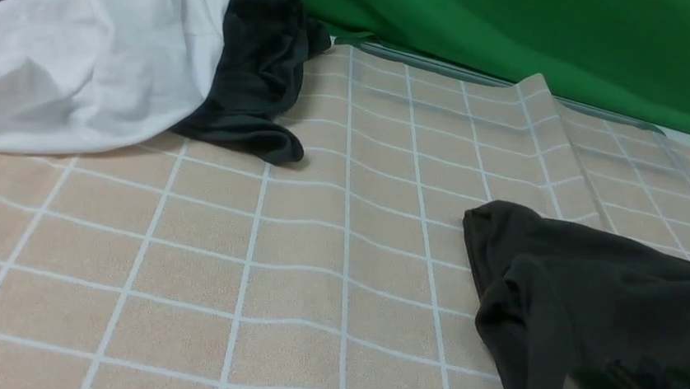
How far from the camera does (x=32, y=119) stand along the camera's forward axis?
37.5 centimetres

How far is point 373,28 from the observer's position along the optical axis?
2.132ft

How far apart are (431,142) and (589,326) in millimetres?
213

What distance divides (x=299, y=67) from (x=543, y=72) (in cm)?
24.6

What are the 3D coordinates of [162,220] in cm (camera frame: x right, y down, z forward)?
(-8.8, 1.3, 35.9)

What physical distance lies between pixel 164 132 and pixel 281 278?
0.134 m

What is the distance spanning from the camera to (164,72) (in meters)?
0.418

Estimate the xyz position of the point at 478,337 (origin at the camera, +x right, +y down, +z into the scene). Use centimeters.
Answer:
(6.4, 6.9, 35.5)

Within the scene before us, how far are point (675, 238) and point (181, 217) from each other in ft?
1.088

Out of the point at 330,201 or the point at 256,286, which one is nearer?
the point at 256,286

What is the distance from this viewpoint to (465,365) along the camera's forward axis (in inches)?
13.16

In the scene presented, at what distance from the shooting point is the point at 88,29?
0.410 m

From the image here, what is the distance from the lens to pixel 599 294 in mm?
353

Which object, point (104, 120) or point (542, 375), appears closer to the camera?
point (542, 375)

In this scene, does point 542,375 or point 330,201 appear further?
point 330,201

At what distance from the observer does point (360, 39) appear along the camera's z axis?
0.648 meters

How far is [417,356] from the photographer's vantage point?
33.0 centimetres

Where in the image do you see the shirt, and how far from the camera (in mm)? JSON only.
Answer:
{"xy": [673, 319], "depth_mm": 354}
